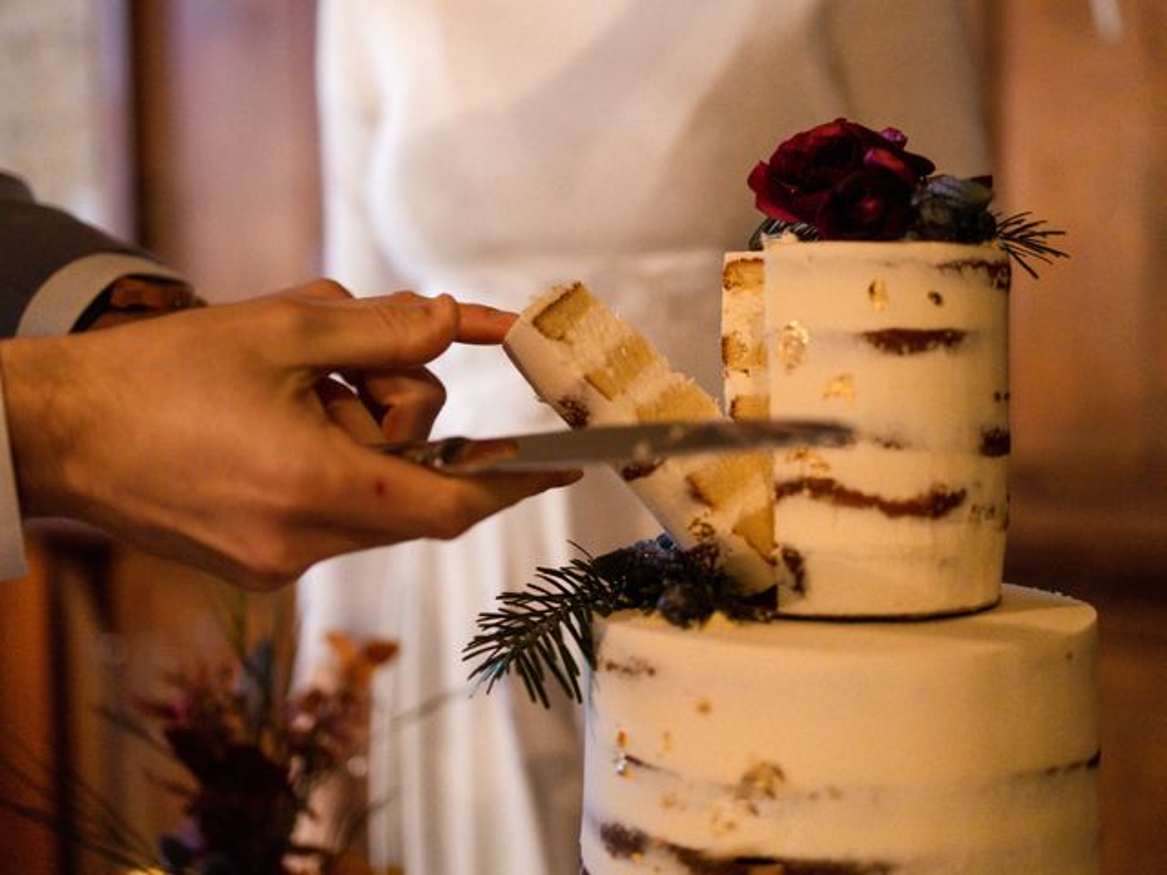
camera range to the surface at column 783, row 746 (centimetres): 84.0
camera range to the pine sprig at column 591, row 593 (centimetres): 93.5
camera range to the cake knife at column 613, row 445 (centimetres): 81.0
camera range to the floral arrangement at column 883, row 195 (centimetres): 86.9
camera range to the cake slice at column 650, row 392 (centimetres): 90.0
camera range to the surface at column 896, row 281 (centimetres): 86.7
